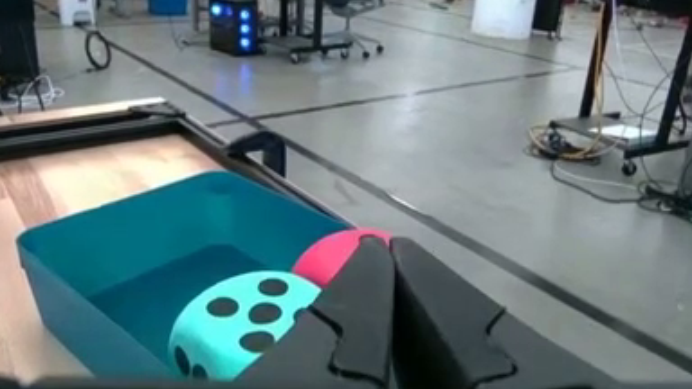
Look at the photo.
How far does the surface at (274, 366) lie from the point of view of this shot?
6.1 cm
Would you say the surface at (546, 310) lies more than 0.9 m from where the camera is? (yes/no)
Yes
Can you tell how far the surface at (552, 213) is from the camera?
258.4 cm
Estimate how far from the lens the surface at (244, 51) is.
482.7 cm
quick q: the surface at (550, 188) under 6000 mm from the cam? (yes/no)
Yes
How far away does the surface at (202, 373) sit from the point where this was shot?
29.3 cm
